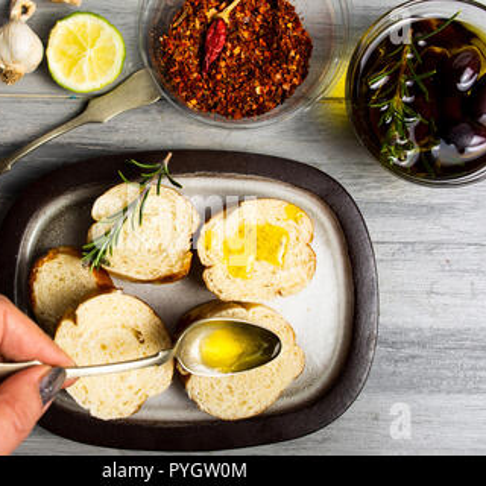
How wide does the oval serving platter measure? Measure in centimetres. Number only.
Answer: 21.0
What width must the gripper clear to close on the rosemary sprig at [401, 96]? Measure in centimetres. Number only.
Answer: 3.7
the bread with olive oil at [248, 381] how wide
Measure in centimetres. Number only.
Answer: 8.1
